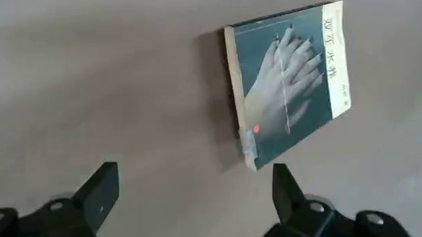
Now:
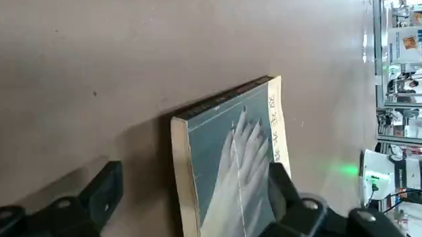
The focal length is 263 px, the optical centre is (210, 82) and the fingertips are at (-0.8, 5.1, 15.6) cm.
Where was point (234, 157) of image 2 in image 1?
[277, 61]
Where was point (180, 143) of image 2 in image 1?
[230, 42]
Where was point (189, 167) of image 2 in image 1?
[236, 58]
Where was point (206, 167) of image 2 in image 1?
[250, 61]
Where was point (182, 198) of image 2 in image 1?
[232, 74]
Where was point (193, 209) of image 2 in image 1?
[238, 83]
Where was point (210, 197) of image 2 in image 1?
[253, 82]
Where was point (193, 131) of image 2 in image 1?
[238, 35]
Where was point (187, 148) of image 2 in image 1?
[234, 46]
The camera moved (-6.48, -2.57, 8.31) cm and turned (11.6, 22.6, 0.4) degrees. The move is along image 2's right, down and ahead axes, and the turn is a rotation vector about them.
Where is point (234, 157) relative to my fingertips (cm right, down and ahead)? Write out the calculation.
In image 1: (277, 61)
Lens distortion: small
With the camera's turn undone = (277, 61) rotated by (-11.6, -22.6, -0.4) degrees = (171, 115)
Shift in x = 171 - 234 = -63 px
Pixels from centre = 171 - 210 = -39 px
Depth = (focal length * move right - pixels from centre * move ahead) / shift = (263 * (-6.48) - (-39) * 8.31) / (-63) = (-1704.24 - (-324.09)) / (-63) = -1380.15 / (-63) = 21.9 cm
Right of the camera = (x - centre x) * depth / focal length = (234 - 210) * 21.9 / 263 = 2.0 cm
Down from the camera = (y - centre y) * depth / focal length = (157 - 82) * 21.9 / 263 = 6.2 cm
Offset = (right, down, depth) - fingertips = (2.0, 6.2, 21.9) - (-0.8, 5.1, 15.6) = (2.8, 1.1, 6.3) cm
Between the fingers? no
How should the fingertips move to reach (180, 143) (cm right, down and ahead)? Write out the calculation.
In image 1: (230, 42)
Lens distortion: small
With the camera's turn undone = (230, 42) rotated by (-11.6, -22.6, -0.4) degrees = (123, 96)
Shift in x = 123 - 180 = -57 px
Pixels from centre = 123 - 210 = -87 px
Depth = (focal length * move right - pixels from centre * move ahead) / shift = (263 * (-6.48) - (-87) * 8.31) / (-57) = (-1704.24 - (-722.97)) / (-57) = -981.27 / (-57) = 17.2 cm
Right of the camera = (x - centre x) * depth / focal length = (180 - 210) * 17.2 / 263 = -2.0 cm
Down from the camera = (y - centre y) * depth / focal length = (143 - 82) * 17.2 / 263 = 4.0 cm
Offset = (right, down, depth) - fingertips = (-2.0, 4.0, 17.2) - (-0.8, 5.1, 15.6) = (-1.2, -1.1, 1.6) cm
Between the fingers? no
